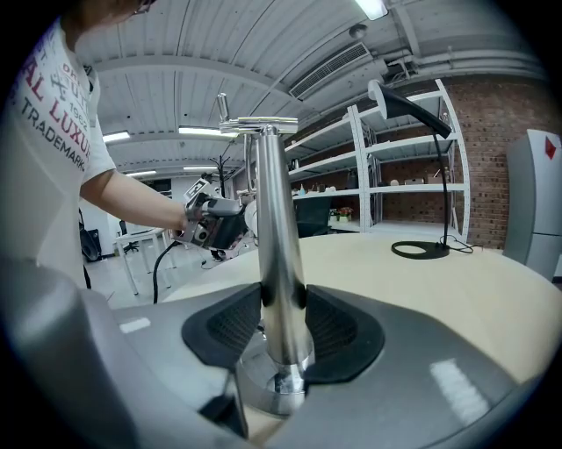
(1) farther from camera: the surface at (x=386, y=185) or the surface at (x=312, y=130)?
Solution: Checking the surface at (x=386, y=185) against the surface at (x=312, y=130), the farther from the camera turns out to be the surface at (x=312, y=130).
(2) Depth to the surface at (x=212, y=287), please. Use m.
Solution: The range from the camera to the surface at (x=212, y=287) is 0.27 m.
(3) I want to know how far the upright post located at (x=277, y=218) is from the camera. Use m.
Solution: Seen from the camera, the upright post located at (x=277, y=218) lies at a depth of 0.11 m.
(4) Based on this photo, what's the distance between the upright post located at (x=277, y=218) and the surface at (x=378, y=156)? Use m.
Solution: The actual distance between the upright post located at (x=277, y=218) and the surface at (x=378, y=156) is close to 1.69 m.
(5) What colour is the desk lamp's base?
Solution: Black
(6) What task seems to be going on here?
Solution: The gripper is grasping or releasing a shiny metal stand on a table.
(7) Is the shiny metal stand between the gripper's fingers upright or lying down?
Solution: Upright
